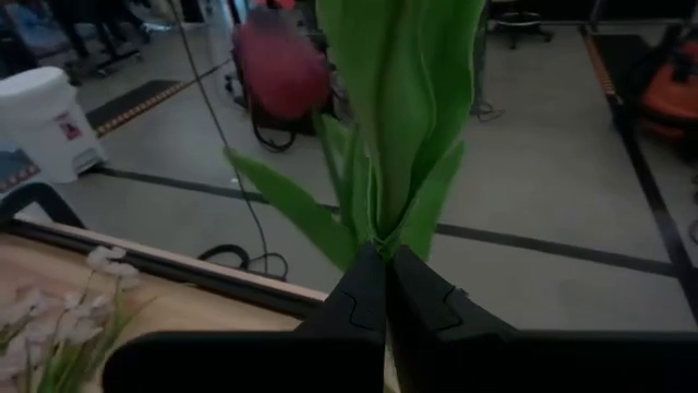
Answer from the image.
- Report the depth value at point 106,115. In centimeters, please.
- Estimated at 304.5 cm.
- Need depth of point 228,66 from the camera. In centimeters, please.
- That's 384.5 cm.
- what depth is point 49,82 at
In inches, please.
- It's about 78.9 in away.
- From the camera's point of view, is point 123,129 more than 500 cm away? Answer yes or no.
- No
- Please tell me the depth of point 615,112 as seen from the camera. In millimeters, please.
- Point 615,112 sits about 2291 mm away.
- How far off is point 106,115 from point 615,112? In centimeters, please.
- About 392.8 cm apart.
